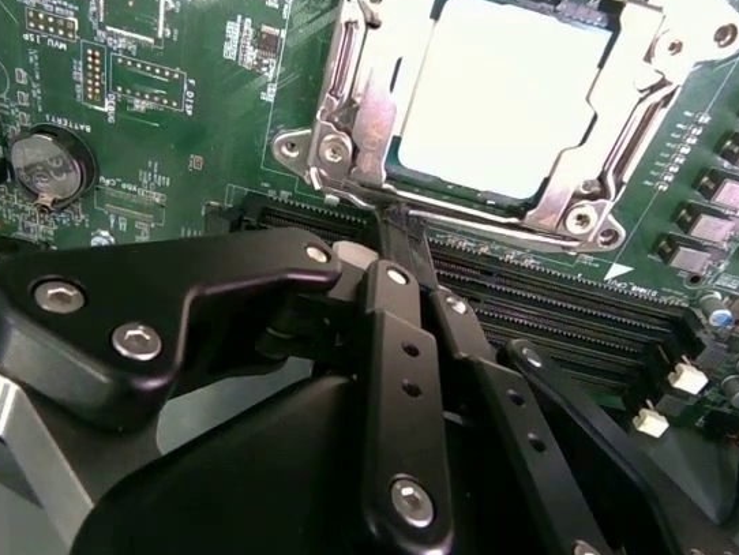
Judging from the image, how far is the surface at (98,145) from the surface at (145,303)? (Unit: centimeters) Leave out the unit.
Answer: 9.5
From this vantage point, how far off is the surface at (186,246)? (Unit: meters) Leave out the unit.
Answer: 0.094
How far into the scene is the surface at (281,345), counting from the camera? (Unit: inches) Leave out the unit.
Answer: 4.3
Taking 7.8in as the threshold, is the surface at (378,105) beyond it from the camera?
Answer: no
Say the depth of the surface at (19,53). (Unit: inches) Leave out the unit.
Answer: 5.4
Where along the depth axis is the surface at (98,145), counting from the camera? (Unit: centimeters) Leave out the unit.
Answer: 15.0
